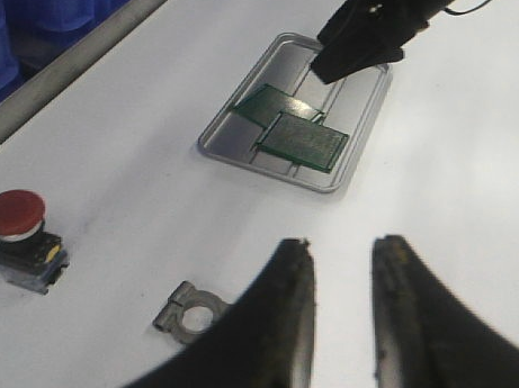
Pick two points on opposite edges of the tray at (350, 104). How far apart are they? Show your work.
Actual size ≈ 15.0 cm
Edge pixels: (237, 90), (367, 134)
Size in the image = √((367 - 237)² + (134 - 90)²) = 137 px
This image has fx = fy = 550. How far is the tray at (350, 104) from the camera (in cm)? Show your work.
Depth = focal length · actual size / size in the image = 550 · 15.0 / 137 = 60.2 cm
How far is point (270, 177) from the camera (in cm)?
52.2
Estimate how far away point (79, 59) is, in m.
0.59
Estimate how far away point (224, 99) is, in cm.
59.9
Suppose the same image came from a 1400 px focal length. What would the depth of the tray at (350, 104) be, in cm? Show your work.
Depth = focal length · actual size / size in the image = 1400 · 15.0 / 137 = 153.3 cm
